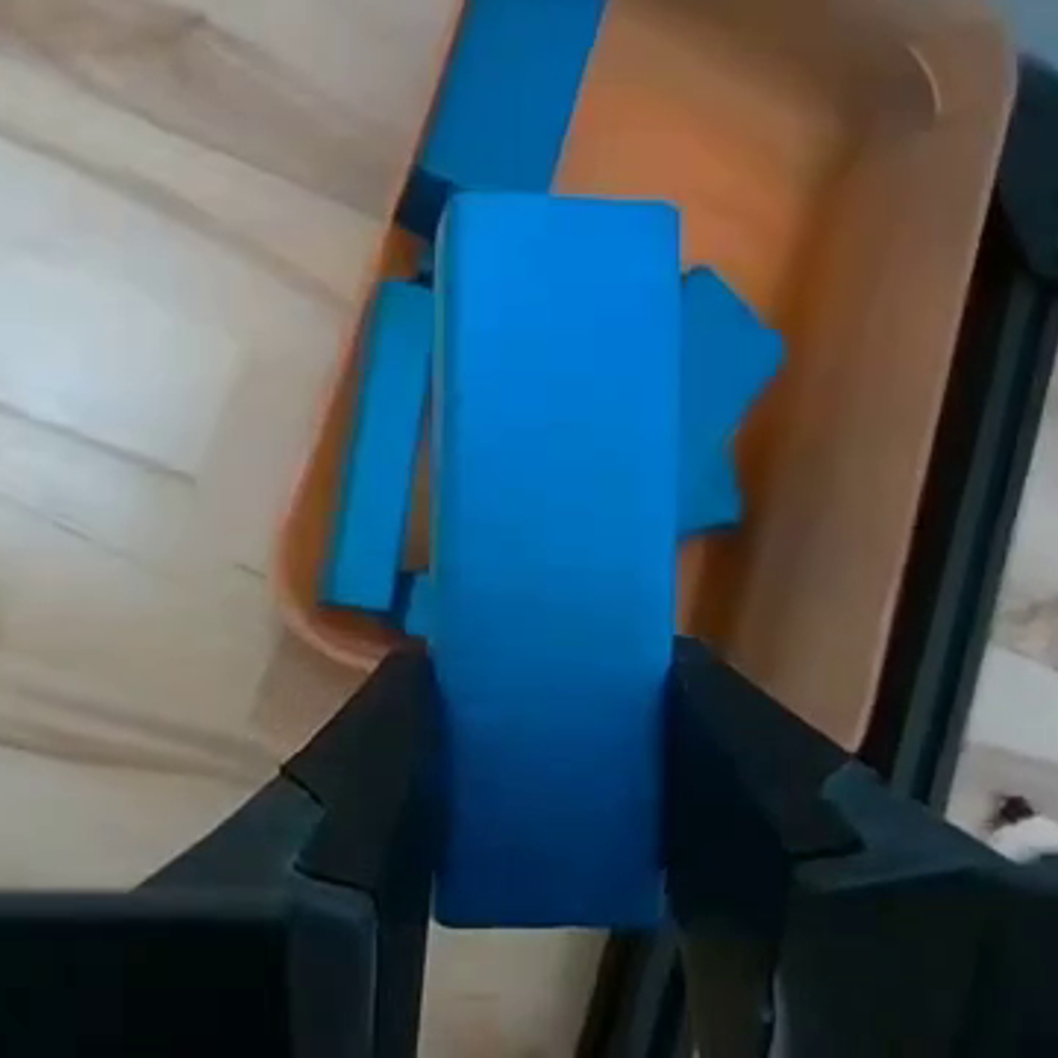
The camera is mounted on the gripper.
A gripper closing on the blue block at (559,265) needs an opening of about 0.023m.
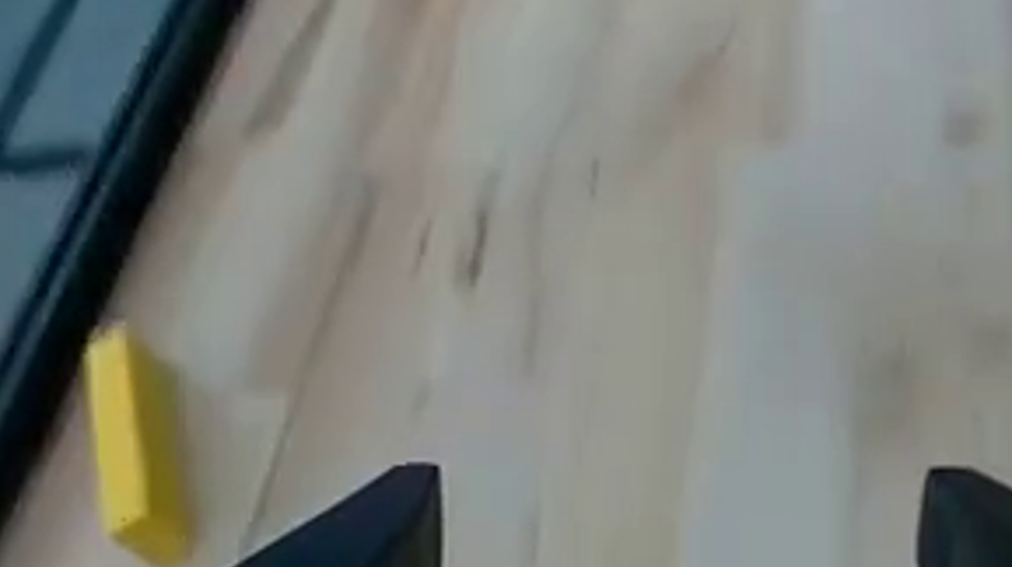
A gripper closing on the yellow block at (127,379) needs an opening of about 0.027m.
